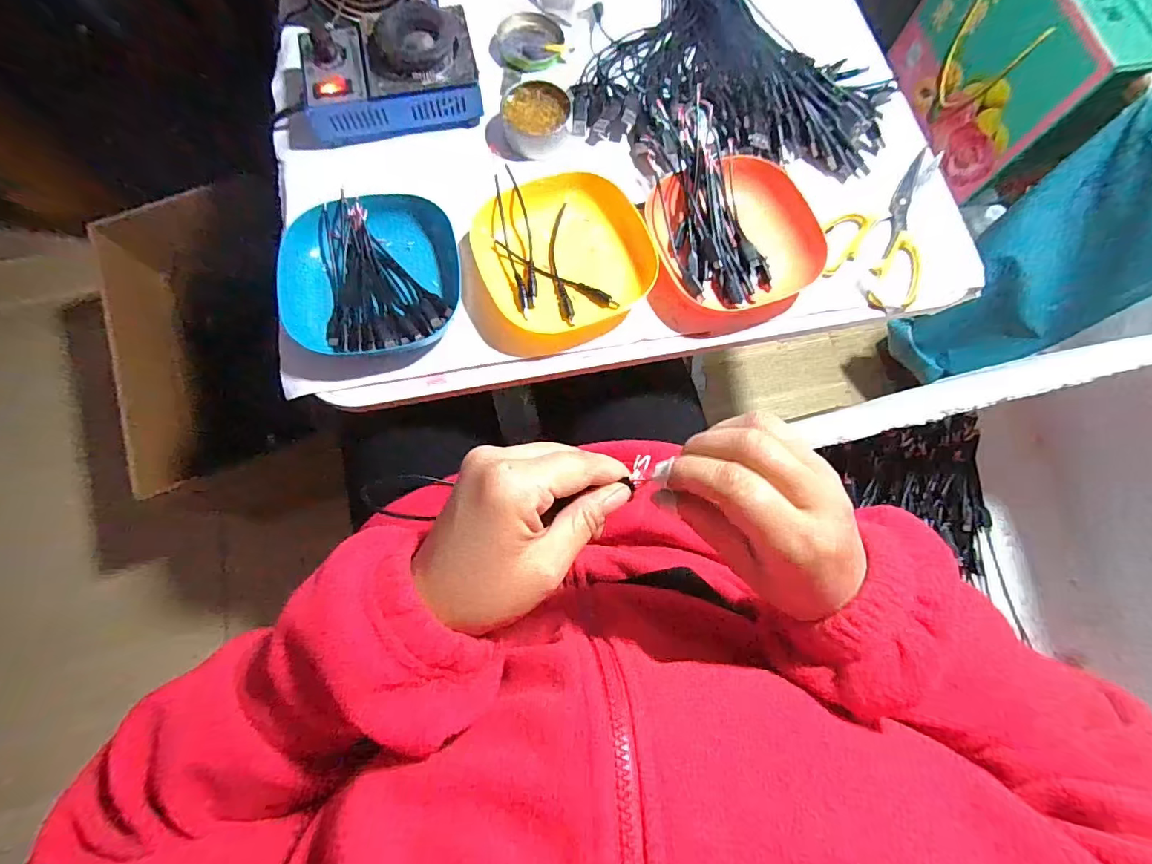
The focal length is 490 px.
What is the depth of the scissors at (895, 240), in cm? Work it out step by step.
Edge pixels: (924, 146), (898, 312)
Real span across the view ≈ 15.2 cm
Span in pixels = √((924 - 898)² + (312 - 146)²) = 168 px
Distance = focal length · real span / span in pixels = 490 · 15.2 / 168 = 44.3 cm
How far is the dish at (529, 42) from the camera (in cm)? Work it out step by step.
Edge pixels: (492, 40), (564, 40)
Real span across the view ≈ 7.2 cm
Span in pixels = 564 - 492 = 72 px
Distance = focal length · real span / span in pixels = 490 · 7.2 / 72 = 49.0 cm
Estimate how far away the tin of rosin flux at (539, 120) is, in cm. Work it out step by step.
Edge pixels: (533, 80), (533, 160)
Real span across the view ≈ 7.4 cm
Span in pixels = 160 - 80 = 80 px
Distance = focal length · real span / span in pixels = 490 · 7.4 / 80 = 45.3 cm
